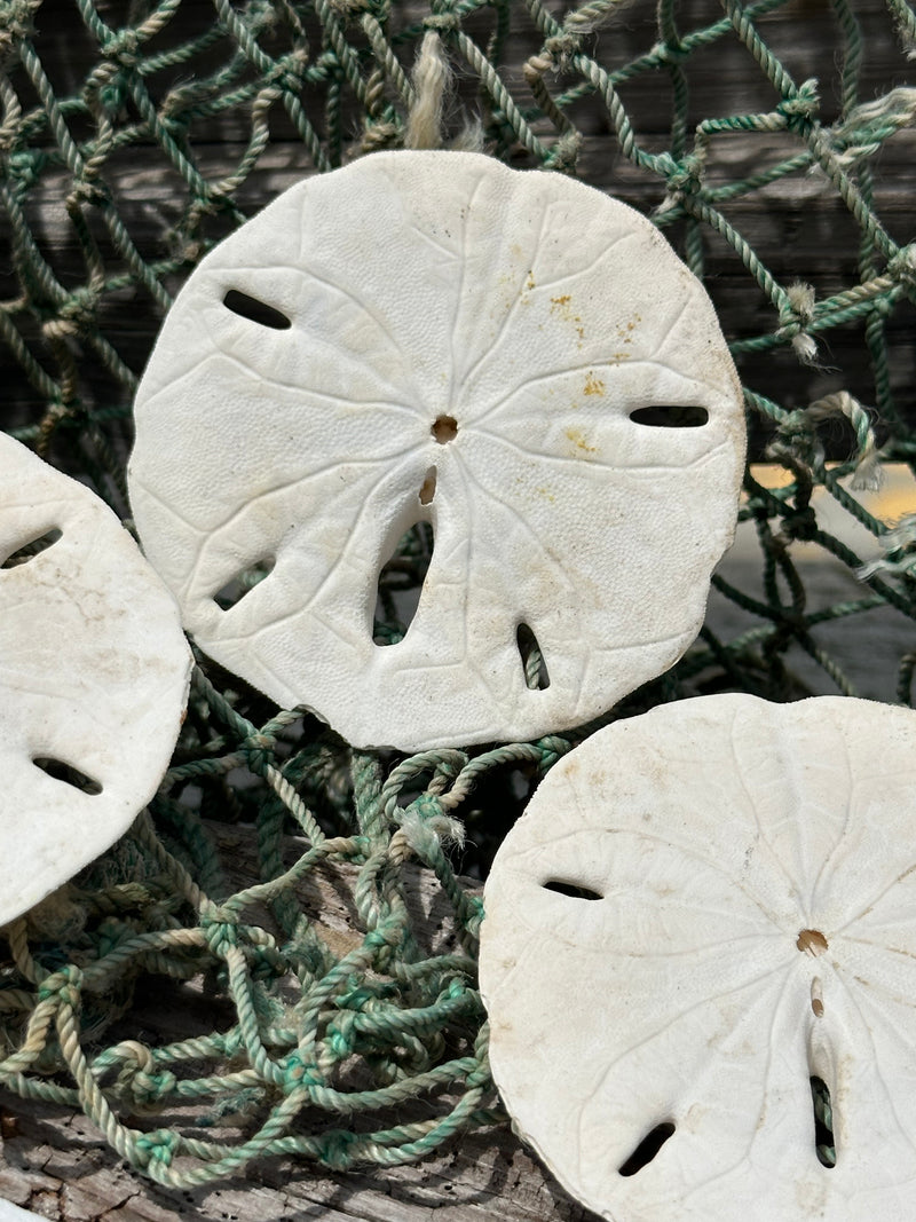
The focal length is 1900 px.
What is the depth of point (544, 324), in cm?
36.6
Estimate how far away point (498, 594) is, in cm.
36.8
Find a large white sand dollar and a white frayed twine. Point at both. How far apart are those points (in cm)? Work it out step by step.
Large white sand dollar: at (452, 435), depth ≈ 37.0 cm
White frayed twine: at (427, 95), depth ≈ 38.1 cm
Difference in the image plane ≈ 6.9 cm
Depth difference = 38.1 − 37.0 = 1.1 cm
Straight-line distance = √(difference in the image plane² + depth difference²) = √(6.9² + 1.1²) = 7.0 cm
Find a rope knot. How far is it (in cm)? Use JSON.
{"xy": [799, 320], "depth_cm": 38.3}
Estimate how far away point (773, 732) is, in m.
0.350
